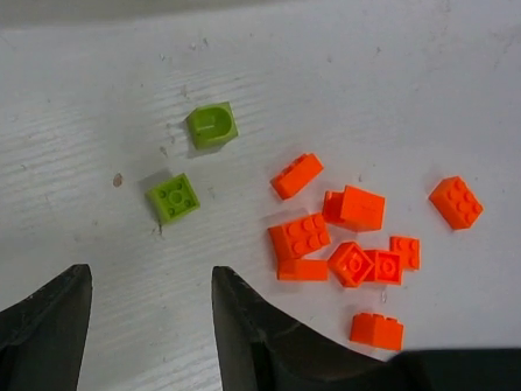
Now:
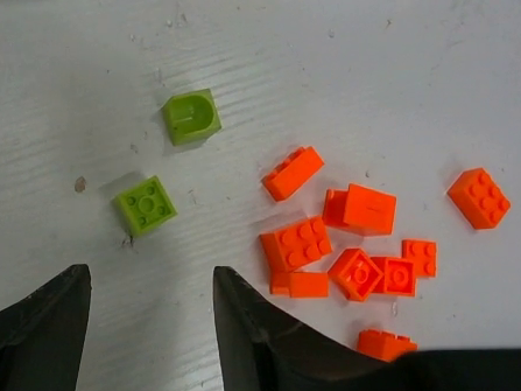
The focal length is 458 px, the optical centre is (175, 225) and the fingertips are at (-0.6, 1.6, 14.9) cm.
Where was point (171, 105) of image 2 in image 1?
[196, 115]
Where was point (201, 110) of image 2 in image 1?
[221, 119]
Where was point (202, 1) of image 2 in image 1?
[221, 28]
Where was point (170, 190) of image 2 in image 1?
[195, 186]
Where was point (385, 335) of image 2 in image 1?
[375, 316]
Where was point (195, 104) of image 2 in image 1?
[216, 114]
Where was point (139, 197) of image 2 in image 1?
[169, 191]
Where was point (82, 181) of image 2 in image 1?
[119, 177]
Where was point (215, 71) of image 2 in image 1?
[231, 87]
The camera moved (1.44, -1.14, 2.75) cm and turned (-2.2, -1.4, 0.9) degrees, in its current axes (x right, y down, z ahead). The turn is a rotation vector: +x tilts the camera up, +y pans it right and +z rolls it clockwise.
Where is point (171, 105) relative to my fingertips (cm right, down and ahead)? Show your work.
In image 1: (196, 115)
Lens distortion: small
Without the rotation = (196, 115) rotated by (2.2, 1.4, -0.9) degrees = (206, 96)
Disparity in x = 206 − 171 = 35 px
Pixels from centre = 206 − 175 = 31 px
Depth = (focal length × move right − pixels from centre × move ahead) ÷ disparity = (458 × 1.44 − 31 × 2.75) ÷ 35 = (659.52 − 85.25) ÷ 35 = 574.27 ÷ 35 = 16.4 cm
Right of the camera = (x − centre x) × depth ÷ focal length = (171 − 175) × 16.4 ÷ 458 = -0.1 cm
Down from the camera = (y − centre y) × depth ÷ focal length = (105 − 225) × 16.4 ÷ 458 = -4.3 cm
From the fingertips = (right, down, depth) − fingertips = (-0.1, -4.3, 16.4) − (-0.6, 1.6, 14.9) = (0.5, -5.9, 1.5) cm
Is that point where the fingertips would close? no
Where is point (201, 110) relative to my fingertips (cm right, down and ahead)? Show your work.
In image 1: (221, 119)
Lens distortion: small
Without the rotation = (221, 119) rotated by (2.2, 1.4, -0.9) degrees = (231, 99)
Disparity in x = 231 − 201 = 30 px
Pixels from centre = 231 − 175 = 56 px
Depth = (focal length × move right − pixels from centre × move ahead) ÷ disparity = (458 × 1.44 − 56 × 2.75) ÷ 30 = (659.52 − 154) ÷ 30 = 505.52 ÷ 30 = 16.9 cm
Right of the camera = (x − centre x) × depth ÷ focal length = (201 − 175) × 16.9 ÷ 458 = 1.0 cm
Down from the camera = (y − centre y) × depth ÷ focal length = (110 − 225) × 16.9 ÷ 458 = -4.2 cm
From the fingertips = (right, down, depth) − fingertips = (1.0, -4.2, 16.9) − (-0.6, 1.6, 14.9) = (1.6, -5.8, 2.0) cm
Is that point where the fingertips would close? no
